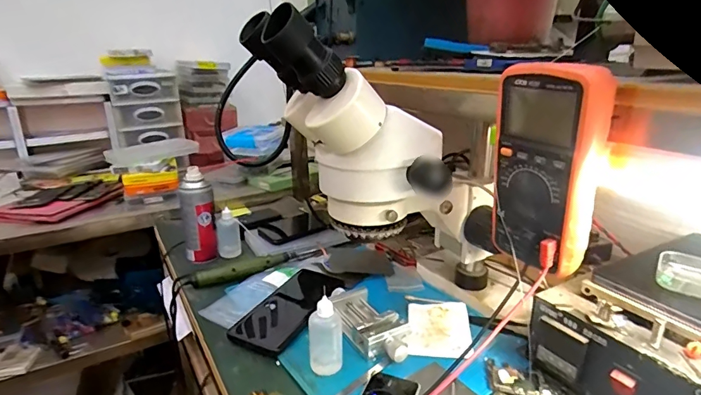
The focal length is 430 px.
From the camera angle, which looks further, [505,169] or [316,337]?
[316,337]

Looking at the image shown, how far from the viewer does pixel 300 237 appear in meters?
0.745

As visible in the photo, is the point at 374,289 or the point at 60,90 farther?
the point at 60,90

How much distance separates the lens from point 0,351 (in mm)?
843

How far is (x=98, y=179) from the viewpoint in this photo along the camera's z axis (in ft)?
3.377

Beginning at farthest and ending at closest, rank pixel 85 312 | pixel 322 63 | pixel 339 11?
pixel 85 312, pixel 339 11, pixel 322 63

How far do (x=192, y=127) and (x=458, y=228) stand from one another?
91.8 cm

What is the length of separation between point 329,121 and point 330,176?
8.3 centimetres

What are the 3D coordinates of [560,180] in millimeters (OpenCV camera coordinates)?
(173, -14, 354)

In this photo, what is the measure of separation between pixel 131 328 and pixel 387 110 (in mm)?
798

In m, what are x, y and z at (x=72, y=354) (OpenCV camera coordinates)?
(-0.554, 0.312, 0.855)

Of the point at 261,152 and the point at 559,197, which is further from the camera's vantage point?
the point at 261,152

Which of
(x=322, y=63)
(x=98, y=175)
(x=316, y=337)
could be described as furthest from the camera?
(x=98, y=175)

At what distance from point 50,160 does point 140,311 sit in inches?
16.49

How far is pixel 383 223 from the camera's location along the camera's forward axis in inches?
17.59

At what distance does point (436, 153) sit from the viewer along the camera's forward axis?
0.438 meters

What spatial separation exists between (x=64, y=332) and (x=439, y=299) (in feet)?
2.577

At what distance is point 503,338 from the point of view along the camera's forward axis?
1.644ft

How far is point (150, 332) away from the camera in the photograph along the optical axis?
903 mm

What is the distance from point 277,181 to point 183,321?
0.380 metres

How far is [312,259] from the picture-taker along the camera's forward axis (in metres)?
0.680

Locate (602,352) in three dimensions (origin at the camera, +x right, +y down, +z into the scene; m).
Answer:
(0.226, 0.139, 0.385)

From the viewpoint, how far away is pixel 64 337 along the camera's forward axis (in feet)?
2.899
